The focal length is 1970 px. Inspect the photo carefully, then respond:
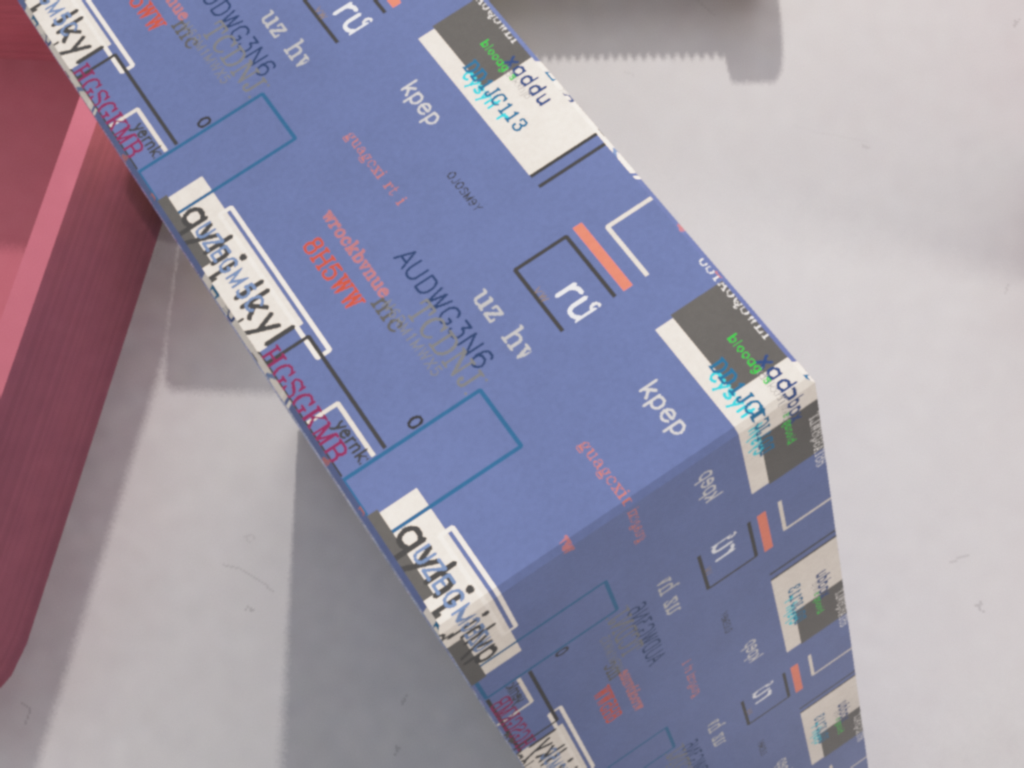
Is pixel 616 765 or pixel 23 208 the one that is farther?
pixel 23 208

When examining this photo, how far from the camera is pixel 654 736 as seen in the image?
31.1cm

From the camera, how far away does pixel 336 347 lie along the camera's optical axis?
26.4 centimetres

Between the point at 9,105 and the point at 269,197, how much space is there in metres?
0.313

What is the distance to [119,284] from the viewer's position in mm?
518

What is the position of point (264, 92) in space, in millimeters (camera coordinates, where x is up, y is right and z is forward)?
(42, -36, 287)

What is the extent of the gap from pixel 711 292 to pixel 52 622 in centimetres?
28.0

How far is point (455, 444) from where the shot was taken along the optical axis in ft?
0.832

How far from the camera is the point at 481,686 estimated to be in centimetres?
26.1

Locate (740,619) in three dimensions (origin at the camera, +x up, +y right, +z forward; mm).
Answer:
(-35, 34, 295)

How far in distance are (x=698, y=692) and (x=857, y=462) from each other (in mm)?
169

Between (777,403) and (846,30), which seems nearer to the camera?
(777,403)

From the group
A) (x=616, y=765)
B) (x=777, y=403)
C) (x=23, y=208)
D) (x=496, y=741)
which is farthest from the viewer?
(x=23, y=208)

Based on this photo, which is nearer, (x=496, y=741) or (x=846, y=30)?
(x=496, y=741)

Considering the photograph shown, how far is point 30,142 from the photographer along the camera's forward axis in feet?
1.830

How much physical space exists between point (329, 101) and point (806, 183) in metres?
0.243

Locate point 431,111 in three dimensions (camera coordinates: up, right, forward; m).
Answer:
(0.039, -0.011, 0.279)

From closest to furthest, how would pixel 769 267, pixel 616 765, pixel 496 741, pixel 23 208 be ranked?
pixel 616 765 < pixel 496 741 < pixel 769 267 < pixel 23 208

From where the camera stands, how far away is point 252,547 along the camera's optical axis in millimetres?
487

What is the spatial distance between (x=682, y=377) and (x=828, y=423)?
0.744ft

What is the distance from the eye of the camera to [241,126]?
285 mm

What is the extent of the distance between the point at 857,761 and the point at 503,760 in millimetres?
95

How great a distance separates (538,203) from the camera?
0.268 meters
